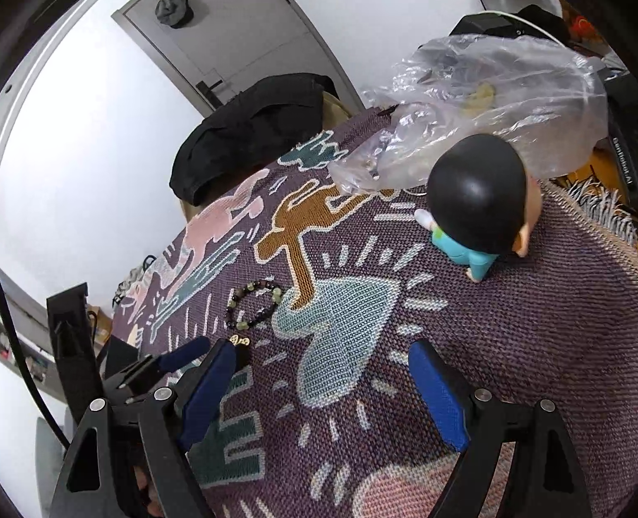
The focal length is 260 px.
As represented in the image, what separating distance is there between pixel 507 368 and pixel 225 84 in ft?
5.632

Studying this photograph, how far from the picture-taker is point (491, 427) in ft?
0.163

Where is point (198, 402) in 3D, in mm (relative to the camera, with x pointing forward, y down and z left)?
(69, 48, 41)

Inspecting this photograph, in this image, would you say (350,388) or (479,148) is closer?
(479,148)

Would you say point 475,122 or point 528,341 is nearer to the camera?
point 528,341

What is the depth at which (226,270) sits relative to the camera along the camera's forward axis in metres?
0.322

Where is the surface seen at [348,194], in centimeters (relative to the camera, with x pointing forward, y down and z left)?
(27.7, -7.2, -3.2)

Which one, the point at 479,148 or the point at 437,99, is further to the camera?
the point at 437,99

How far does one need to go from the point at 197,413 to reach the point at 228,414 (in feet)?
0.483

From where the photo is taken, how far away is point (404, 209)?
22.1 cm

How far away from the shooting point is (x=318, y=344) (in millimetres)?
182

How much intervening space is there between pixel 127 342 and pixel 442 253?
1.879 ft

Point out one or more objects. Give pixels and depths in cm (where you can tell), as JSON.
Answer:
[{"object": "brooch", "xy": [240, 340], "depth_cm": 22.7}, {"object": "bracelet", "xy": [254, 306]}]

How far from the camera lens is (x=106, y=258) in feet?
5.188

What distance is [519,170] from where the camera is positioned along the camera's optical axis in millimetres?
83

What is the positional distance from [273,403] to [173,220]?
1850 millimetres

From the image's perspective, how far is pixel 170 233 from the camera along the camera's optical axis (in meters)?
1.695

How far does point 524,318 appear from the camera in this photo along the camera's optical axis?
0.365 ft
